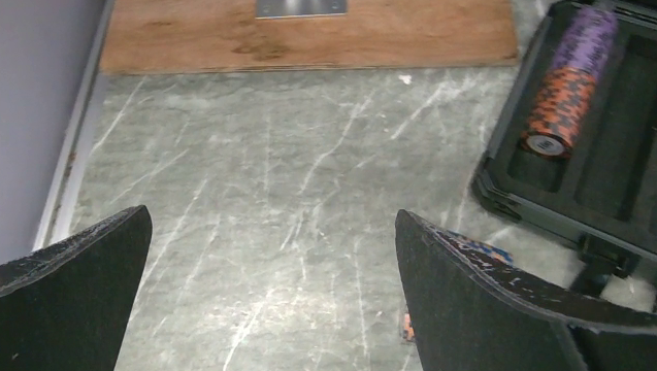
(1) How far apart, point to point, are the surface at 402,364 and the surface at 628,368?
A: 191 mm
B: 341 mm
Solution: B
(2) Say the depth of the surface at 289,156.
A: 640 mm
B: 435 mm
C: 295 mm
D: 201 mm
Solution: B
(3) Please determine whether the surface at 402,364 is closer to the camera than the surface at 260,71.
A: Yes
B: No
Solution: A
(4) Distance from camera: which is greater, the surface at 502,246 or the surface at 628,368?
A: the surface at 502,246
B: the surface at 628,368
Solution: A
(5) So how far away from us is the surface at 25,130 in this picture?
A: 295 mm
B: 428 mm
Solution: B
